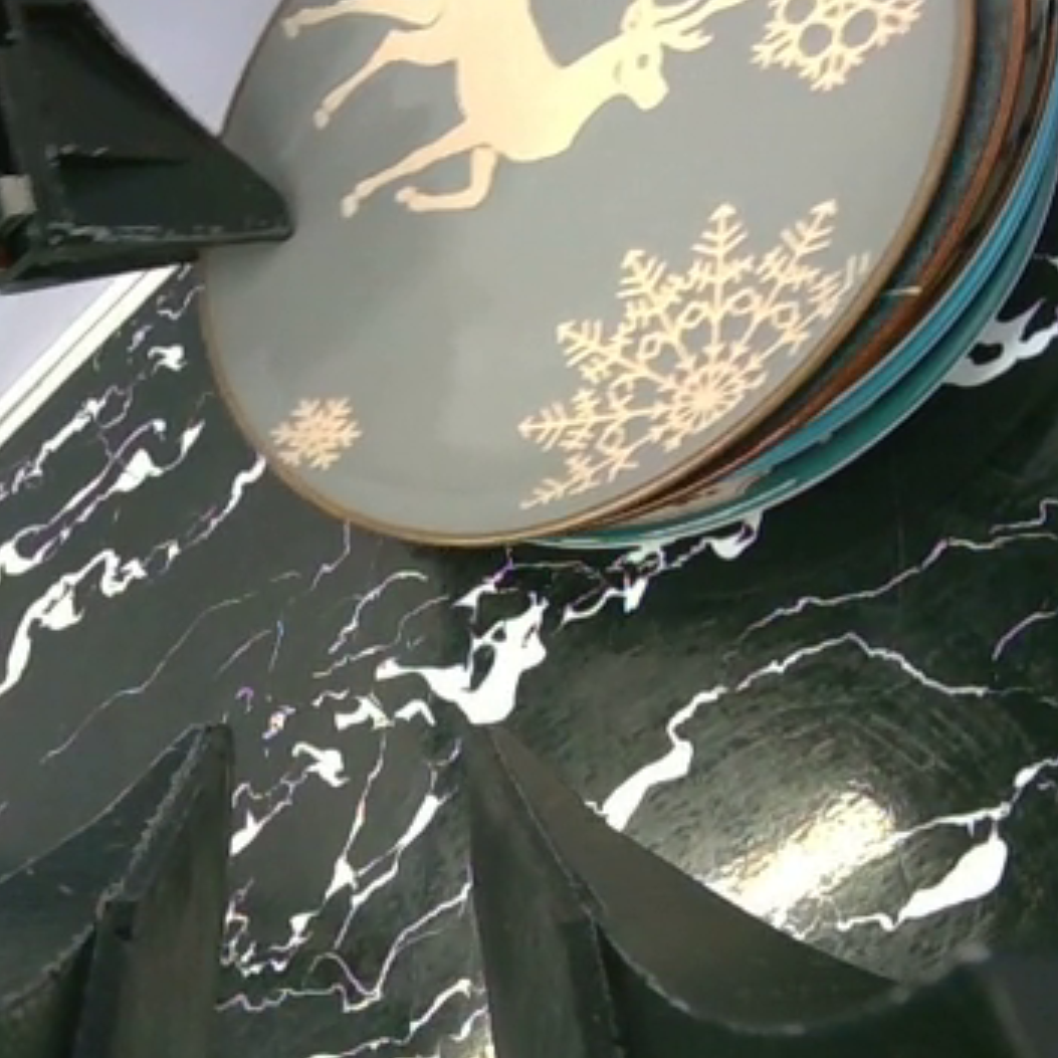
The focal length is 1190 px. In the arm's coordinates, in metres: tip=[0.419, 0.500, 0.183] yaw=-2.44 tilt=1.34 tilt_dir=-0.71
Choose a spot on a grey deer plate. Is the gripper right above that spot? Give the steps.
Grey deer plate: pixel (601, 125)
Where the gripper would land: (762, 919)
Error right in the image ≈ 0.006 m (measured parallel to the ground, though from here the point appears left of the landing spot)
Error up in the image ≈ 0.189 m
Image right, in the arm's axes = (cos(yaw), sin(yaw)) = (cos(-2.44), sin(-2.44)) = (-0.764, -0.645)
Image up, in the arm's axes = (-sin(yaw), cos(yaw)) = (0.645, -0.764)
Move = error right × image right + error up × image up = 0.006 × (-0.764, -0.645) + 0.189 × (0.645, -0.764) = (0.117, -0.148) m
Target = tip + move = (0.419, 0.500) + (0.117, -0.148) = (0.536, 0.352) m
Length of the move = √(0.117² + (-0.148)²) = 0.189 m
Lined up (within 0.02 m)? 0.189 ≥ 0.02, so no
